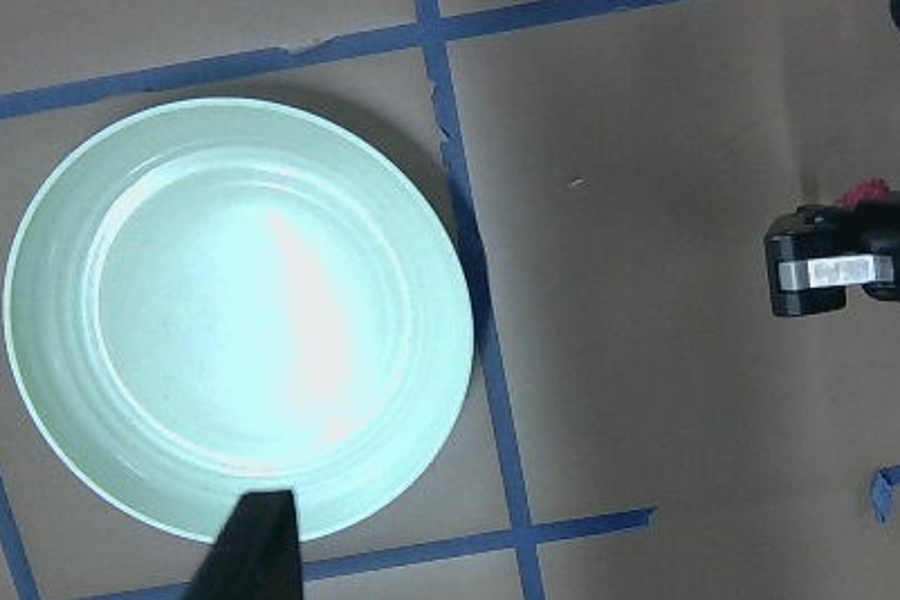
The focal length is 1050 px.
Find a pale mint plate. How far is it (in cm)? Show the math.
Location: (236, 297)
Endpoints: (5, 319), (472, 319)
Size in pixels = 472 - 5 = 467 px
Actual size ≈ 19.6 cm
Depth = focal length × actual size / size in pixels = 1050 × 19.6 / 467 = 44.1 cm
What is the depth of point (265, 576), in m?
0.127
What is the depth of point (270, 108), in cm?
42.4
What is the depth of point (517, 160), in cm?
45.1
